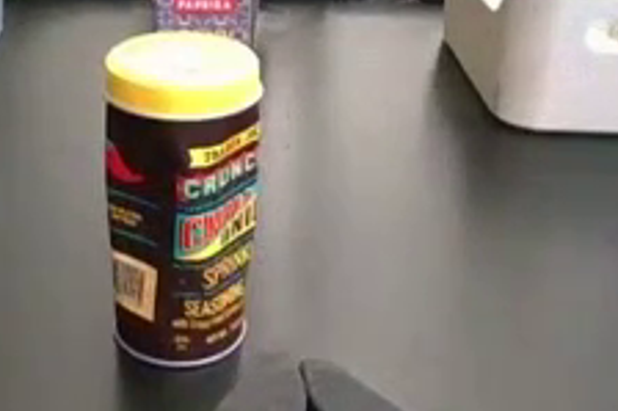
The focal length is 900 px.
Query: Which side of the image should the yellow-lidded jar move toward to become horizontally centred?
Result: right
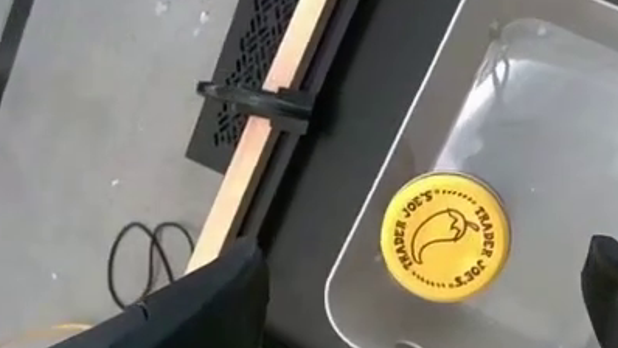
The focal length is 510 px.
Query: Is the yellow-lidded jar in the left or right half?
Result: right
